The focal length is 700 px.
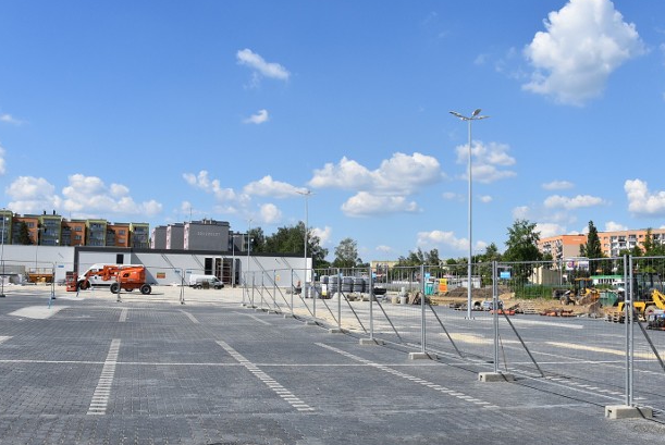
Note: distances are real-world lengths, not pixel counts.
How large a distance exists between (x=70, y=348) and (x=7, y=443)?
9528 millimetres

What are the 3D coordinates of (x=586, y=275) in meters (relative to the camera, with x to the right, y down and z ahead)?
(4.57, 0.96, 12.55)

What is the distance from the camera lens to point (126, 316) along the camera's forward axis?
29580mm

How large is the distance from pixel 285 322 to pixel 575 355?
13.5 m

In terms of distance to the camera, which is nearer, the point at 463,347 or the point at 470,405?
the point at 470,405

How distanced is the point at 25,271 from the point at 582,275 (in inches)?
3044

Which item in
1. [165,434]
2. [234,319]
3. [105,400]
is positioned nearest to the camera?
[165,434]

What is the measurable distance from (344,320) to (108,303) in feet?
58.4

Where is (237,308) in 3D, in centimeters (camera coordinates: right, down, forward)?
(-528, 481, 3963)

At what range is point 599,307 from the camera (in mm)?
37806

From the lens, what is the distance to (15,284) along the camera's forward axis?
70.3m

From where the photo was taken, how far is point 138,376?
40.7ft

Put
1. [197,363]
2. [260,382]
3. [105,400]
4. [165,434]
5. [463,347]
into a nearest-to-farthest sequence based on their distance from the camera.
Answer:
[165,434], [105,400], [260,382], [197,363], [463,347]

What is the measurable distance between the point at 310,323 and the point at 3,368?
49.1ft

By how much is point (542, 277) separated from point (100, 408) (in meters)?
8.63

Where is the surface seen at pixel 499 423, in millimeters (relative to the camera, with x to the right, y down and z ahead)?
(2113, 2552, 8901)

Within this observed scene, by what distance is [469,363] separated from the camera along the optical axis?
15.2 meters

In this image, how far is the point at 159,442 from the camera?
7.57m

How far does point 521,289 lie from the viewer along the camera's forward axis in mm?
15010

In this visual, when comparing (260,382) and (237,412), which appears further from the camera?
(260,382)

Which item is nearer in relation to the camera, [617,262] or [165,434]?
[165,434]

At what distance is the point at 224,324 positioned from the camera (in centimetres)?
2623

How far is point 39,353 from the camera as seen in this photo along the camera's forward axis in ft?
50.7
